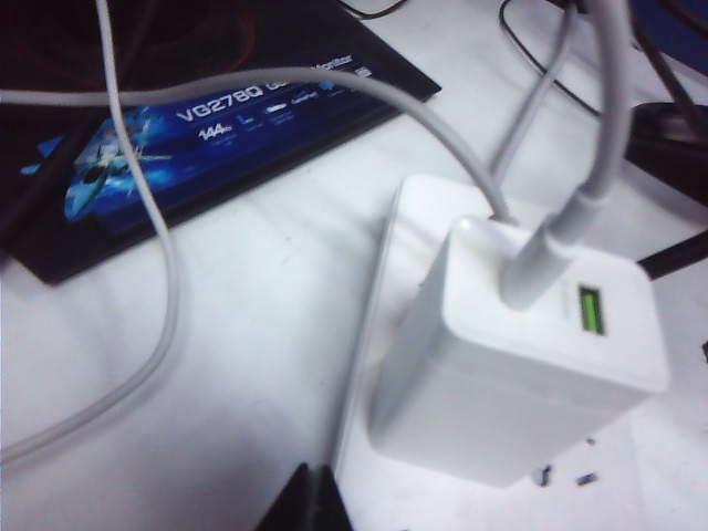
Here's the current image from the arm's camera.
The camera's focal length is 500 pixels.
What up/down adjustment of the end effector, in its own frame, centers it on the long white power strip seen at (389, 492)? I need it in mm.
Down by 41 mm.

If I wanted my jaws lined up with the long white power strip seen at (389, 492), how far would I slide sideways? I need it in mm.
Right by 16 mm.

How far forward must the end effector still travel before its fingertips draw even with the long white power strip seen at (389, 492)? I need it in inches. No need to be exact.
Around 1 in.

